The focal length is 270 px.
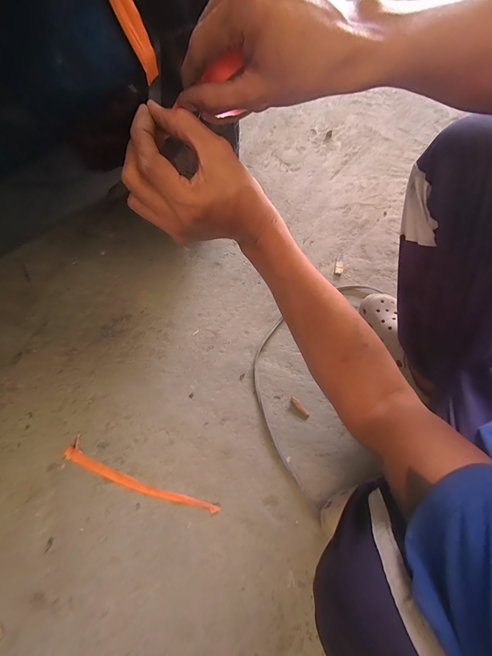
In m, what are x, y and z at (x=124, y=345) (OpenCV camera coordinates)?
(-0.285, 0.040, 0.636)

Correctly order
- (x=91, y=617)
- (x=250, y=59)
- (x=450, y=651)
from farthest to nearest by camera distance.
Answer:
(x=91, y=617), (x=250, y=59), (x=450, y=651)

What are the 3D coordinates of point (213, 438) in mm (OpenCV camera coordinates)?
(-71, 237, 583)

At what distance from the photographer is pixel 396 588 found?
181mm

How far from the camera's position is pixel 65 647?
479 mm

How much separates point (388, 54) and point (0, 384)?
0.81m

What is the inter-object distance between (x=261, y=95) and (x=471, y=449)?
1.089 feet

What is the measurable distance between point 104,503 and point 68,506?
6.8 cm

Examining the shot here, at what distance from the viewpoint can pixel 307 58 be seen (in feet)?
0.64

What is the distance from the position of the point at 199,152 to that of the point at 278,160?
29.68 inches

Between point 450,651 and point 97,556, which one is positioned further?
point 97,556

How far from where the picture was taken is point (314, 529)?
54.8cm

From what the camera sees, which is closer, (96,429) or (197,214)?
(197,214)

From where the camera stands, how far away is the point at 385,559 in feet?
0.64

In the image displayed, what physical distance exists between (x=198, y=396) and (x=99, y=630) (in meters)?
0.43

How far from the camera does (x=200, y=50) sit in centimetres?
19.8

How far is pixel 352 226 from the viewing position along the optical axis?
2.559 feet

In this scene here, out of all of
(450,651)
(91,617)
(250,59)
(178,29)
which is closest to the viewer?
(450,651)

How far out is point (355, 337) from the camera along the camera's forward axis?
10.86 inches

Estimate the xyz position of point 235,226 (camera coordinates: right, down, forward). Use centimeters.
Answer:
(-1.0, -9.6, 25.8)

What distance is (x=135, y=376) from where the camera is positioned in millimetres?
615

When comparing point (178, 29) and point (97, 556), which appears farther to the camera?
point (97, 556)

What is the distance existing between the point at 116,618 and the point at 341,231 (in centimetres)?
98.1
